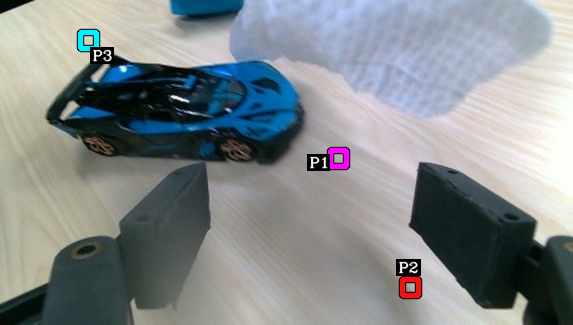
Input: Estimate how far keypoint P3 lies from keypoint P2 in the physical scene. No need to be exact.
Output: 36 centimetres
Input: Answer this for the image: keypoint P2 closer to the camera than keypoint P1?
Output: Yes
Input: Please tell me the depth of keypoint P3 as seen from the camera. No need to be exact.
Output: 30 centimetres
